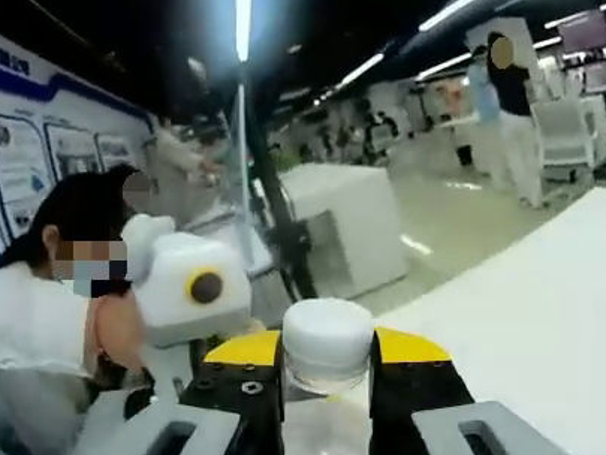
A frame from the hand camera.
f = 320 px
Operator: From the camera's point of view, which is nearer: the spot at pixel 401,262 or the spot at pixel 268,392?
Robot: The spot at pixel 268,392
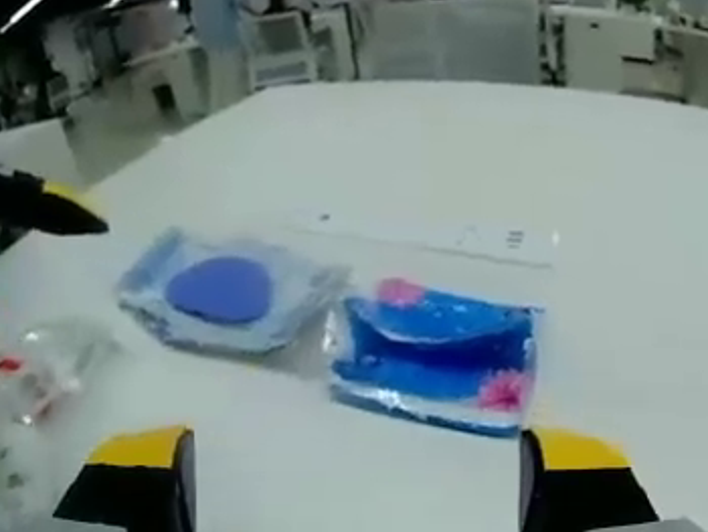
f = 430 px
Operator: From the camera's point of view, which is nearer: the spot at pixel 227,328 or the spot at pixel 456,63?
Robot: The spot at pixel 227,328
